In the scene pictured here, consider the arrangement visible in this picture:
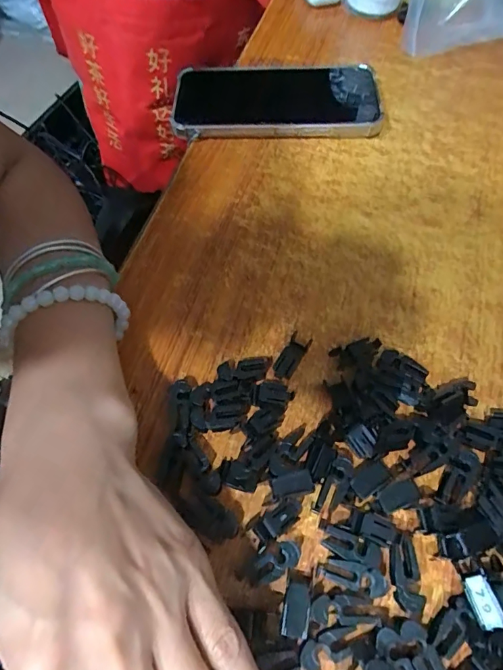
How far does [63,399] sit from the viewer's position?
0.572 feet

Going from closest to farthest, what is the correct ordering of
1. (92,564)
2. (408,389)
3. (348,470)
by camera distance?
(92,564), (348,470), (408,389)

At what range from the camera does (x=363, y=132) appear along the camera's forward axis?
331 mm

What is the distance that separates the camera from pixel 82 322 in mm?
210

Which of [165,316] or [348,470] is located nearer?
[348,470]

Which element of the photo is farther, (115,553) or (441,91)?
(441,91)

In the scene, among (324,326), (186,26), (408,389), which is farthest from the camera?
(186,26)

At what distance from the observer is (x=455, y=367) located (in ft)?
0.81

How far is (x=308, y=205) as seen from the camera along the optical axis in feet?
1.00

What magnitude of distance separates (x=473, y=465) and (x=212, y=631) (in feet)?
0.47

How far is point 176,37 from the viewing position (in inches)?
19.73

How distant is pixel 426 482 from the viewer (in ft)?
0.71

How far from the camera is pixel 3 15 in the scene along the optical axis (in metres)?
1.53

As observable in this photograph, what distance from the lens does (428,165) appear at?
0.33 meters

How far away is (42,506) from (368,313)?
19.6 cm

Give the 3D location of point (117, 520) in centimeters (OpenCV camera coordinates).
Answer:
(-4.7, 6.6, 15.1)

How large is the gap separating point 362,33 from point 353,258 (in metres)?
0.28

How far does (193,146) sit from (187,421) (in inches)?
8.96

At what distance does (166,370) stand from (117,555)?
0.377 ft

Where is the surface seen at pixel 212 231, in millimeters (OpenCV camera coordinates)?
(-27, -71, 293)

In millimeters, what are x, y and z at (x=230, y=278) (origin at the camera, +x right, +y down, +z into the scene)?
(-14, -37, 275)

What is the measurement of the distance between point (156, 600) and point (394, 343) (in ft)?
0.59

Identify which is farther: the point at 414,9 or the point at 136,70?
the point at 136,70
